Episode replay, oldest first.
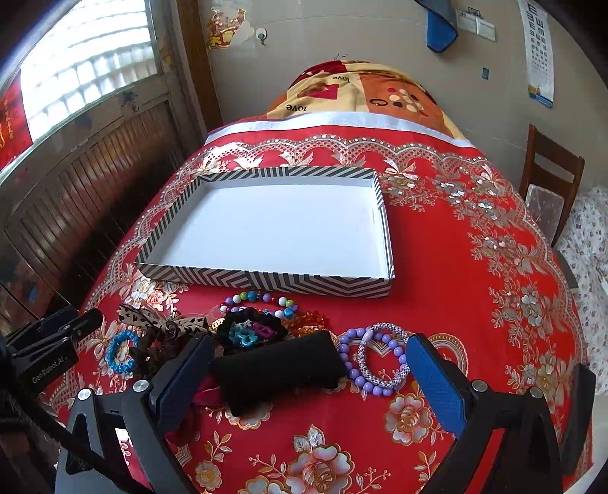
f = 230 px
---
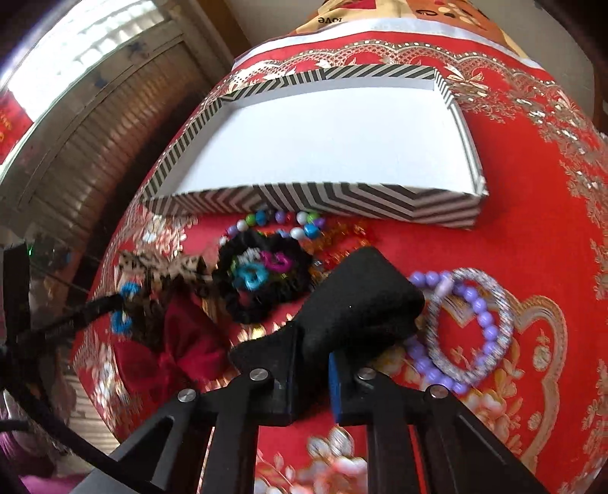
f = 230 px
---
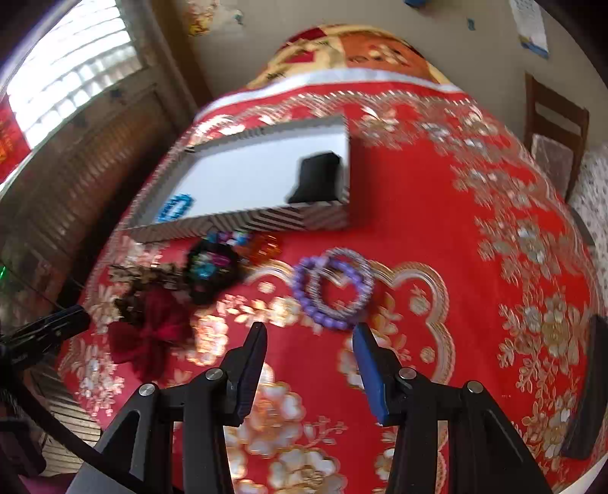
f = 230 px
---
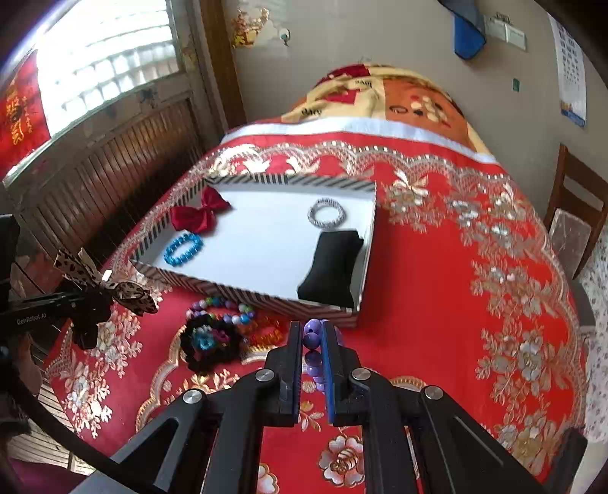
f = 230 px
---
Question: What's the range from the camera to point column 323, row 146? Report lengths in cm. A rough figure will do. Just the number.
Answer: 44

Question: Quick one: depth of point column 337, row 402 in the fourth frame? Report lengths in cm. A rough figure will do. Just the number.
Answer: 7

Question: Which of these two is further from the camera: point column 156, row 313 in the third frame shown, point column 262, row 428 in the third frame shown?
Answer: point column 156, row 313 in the third frame shown

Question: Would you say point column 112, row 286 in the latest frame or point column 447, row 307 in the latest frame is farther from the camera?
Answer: point column 447, row 307 in the latest frame

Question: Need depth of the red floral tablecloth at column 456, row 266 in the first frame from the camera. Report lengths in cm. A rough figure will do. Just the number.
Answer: 26

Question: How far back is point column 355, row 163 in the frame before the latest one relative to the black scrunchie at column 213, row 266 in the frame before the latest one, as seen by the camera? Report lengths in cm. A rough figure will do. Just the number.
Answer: 7

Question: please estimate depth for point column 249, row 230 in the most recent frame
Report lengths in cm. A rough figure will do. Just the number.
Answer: 34

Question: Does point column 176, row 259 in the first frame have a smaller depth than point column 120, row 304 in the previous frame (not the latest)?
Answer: No

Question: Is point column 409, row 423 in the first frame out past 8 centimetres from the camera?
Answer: Yes

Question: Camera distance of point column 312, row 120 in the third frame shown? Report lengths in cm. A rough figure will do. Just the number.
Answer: 33

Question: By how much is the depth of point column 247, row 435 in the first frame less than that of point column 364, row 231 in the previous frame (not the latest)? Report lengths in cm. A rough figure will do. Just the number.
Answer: 6

